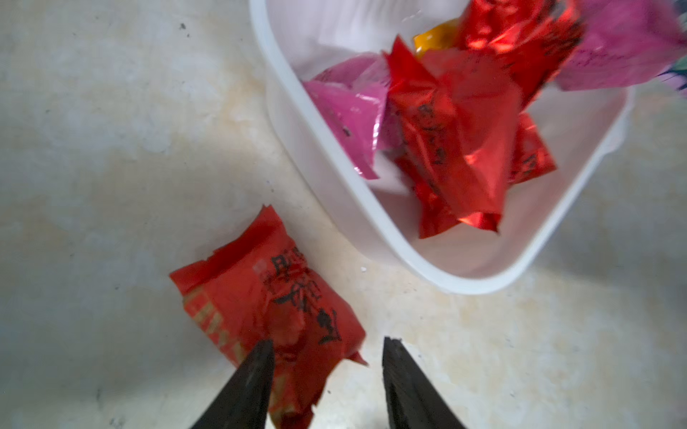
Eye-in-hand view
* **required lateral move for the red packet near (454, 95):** Right
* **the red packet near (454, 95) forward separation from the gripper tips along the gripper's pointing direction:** 5 centimeters
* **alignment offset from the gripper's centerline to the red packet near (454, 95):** 5 centimeters right, 8 centimeters up
